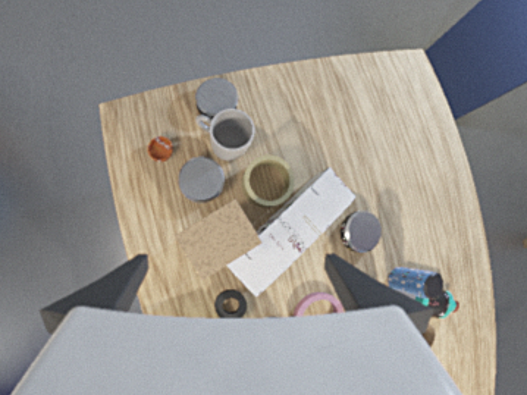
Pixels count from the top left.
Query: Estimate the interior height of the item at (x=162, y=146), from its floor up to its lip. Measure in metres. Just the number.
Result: 0.017
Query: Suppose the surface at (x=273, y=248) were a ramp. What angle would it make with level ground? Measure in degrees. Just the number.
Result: 0
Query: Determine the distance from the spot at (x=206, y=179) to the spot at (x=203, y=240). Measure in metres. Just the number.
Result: 0.207
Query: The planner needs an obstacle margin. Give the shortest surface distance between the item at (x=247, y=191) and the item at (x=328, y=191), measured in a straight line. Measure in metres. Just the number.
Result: 0.010
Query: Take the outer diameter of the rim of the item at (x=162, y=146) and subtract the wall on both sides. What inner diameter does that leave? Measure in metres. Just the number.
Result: 0.045
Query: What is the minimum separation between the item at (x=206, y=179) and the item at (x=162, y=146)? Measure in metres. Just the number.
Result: 0.034
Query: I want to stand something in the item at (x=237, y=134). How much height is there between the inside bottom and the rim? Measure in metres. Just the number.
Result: 0.077
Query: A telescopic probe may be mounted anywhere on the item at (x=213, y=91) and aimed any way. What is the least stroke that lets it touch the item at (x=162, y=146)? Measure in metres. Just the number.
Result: 0.084
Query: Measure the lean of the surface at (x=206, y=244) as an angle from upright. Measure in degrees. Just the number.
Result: 90
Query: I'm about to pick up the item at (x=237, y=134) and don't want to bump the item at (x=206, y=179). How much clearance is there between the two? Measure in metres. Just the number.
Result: 0.014
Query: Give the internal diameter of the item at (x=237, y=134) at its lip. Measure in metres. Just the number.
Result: 0.071
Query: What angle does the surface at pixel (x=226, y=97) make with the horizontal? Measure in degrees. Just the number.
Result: 1
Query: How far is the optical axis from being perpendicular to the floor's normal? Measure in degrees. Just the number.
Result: 78
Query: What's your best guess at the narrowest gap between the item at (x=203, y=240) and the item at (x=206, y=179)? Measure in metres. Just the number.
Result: 0.029
